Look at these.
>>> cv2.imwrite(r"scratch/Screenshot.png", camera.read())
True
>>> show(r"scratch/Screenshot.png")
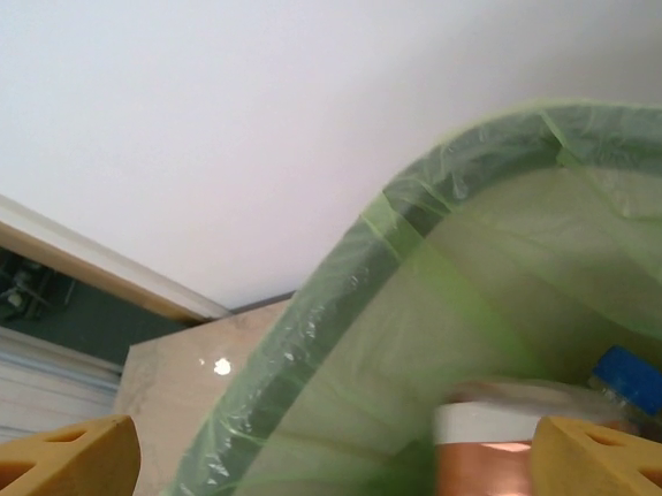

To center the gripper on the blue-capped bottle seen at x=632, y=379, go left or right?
right
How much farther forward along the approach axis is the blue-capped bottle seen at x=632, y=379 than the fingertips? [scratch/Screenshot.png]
10.1 centimetres
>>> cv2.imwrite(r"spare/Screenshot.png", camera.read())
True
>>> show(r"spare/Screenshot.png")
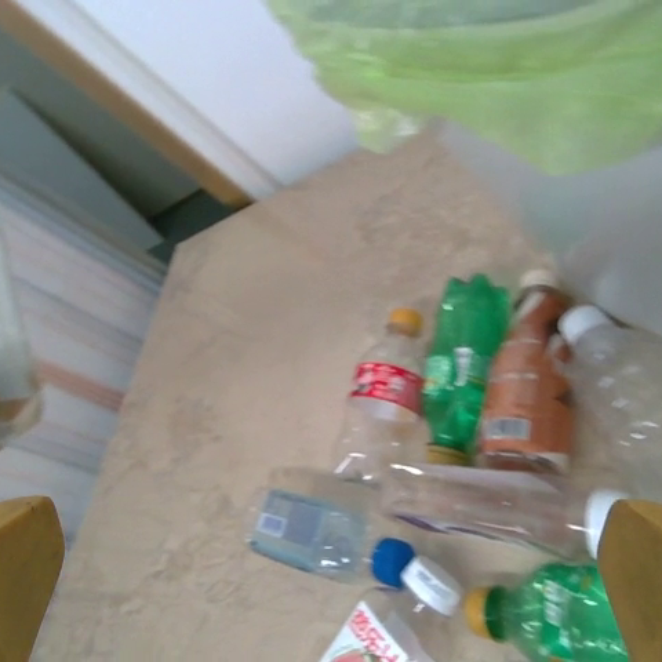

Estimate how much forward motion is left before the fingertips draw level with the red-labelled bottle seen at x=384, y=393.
29.9 centimetres
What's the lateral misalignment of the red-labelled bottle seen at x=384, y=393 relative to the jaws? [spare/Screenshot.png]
4.2 centimetres to the right
